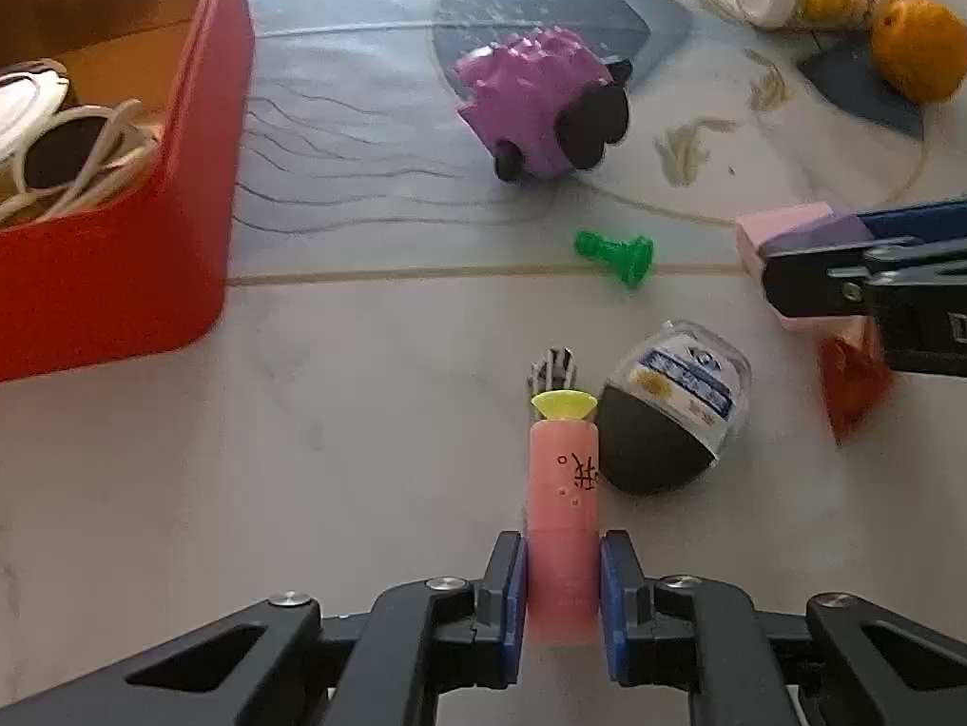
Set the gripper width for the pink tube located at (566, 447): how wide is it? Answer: Best guess: 1.5 centimetres.
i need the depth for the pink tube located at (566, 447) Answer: Maybe 15.6 centimetres.
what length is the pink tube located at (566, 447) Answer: around 4.9 centimetres
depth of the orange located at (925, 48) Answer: Roughly 27.5 centimetres from the viewpoint.
